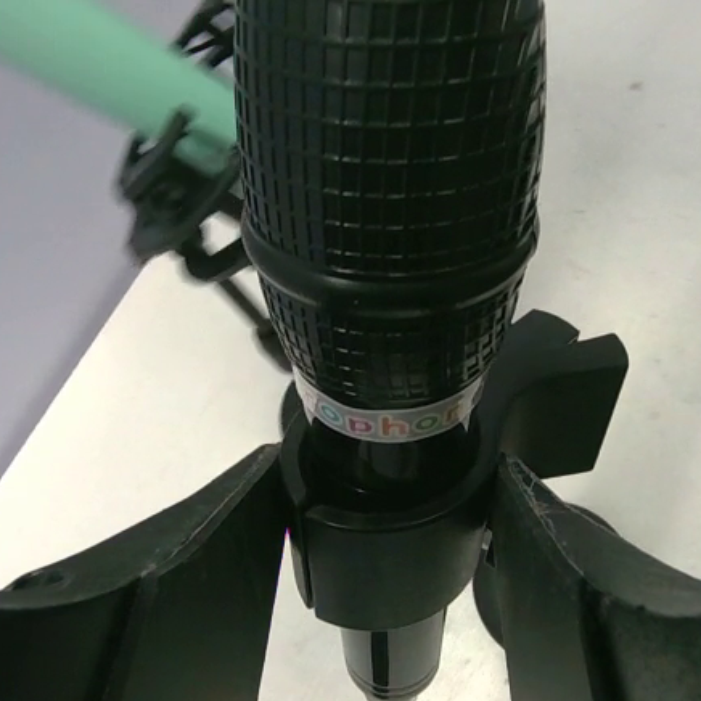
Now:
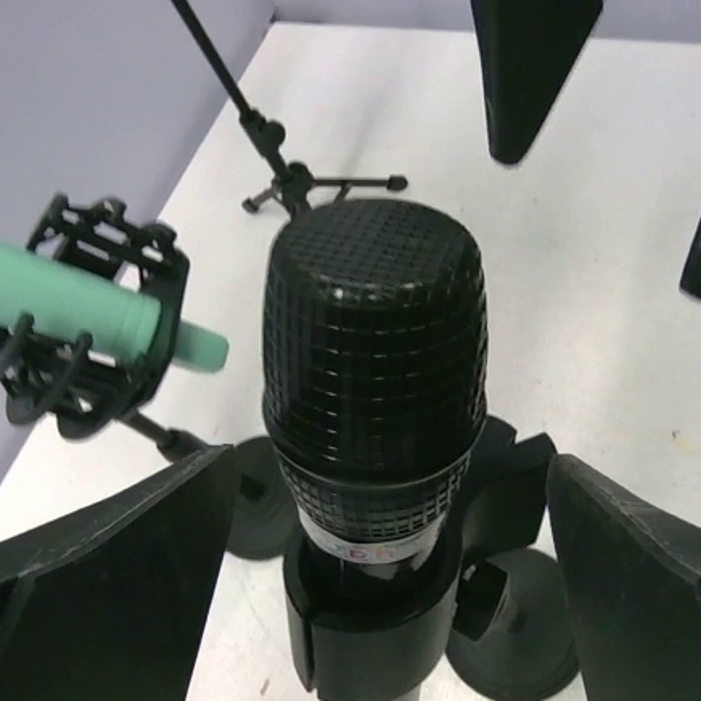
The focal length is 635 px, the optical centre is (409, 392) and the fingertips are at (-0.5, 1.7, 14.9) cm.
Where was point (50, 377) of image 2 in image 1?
[180, 194]
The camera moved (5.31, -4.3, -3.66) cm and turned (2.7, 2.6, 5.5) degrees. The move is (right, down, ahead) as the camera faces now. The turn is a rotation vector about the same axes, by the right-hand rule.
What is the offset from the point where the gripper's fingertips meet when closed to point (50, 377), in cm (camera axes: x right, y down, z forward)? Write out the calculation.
Match in image 1: (180, 194)
Lens distortion: small
Without the rotation = (180, 194) rotated by (-2.7, -2.6, -5.5) degrees = (133, 247)
Disparity in y = 247 - 377 = -130 px
Pixels from centre = 247 - 392 = -145 px
Depth = (focal length × move down - pixels from centre × move ahead) / disparity = (635 × (-4.3) - (-145) × (-3.66)) / (-130) = (-2730.5 - 530.7) / (-130) = -3261.2 / (-130) = 25.1 cm
Right of the camera ≈ -14.4 cm
Down from the camera ≈ -0.6 cm
Offset = (right, down, depth) - fingertips = (-14.4, -0.6, 25.1) - (-0.5, 1.7, 14.9) = (-13.9, -2.3, 10.2) cm
If I closed now, would that point be between the fingertips? no
